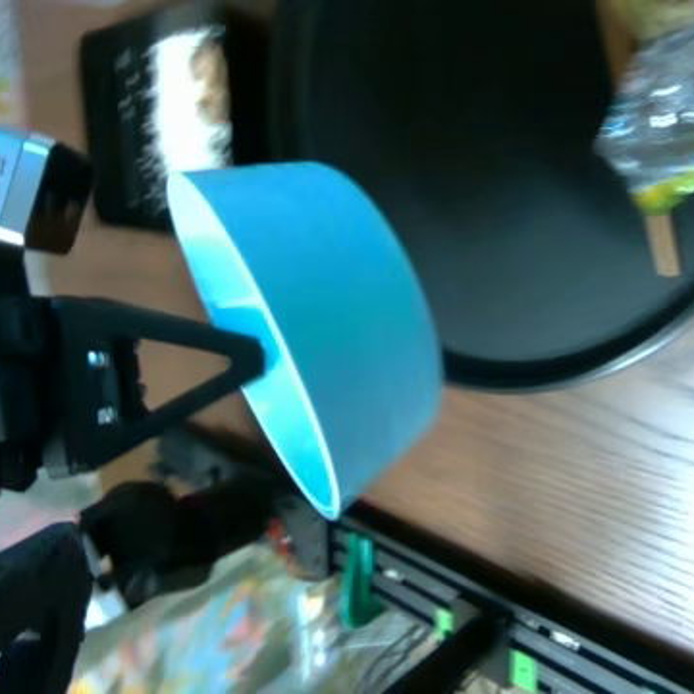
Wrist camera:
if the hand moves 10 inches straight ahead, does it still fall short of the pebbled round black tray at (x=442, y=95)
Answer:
Yep.
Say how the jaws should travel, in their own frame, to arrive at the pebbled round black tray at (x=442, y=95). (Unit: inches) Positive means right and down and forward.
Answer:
[1, -2, 13]
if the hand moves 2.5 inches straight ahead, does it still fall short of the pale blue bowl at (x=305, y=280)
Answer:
Yep.
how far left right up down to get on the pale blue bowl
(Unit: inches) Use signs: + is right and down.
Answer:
[-1, -1]
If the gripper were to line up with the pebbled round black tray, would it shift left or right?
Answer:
right
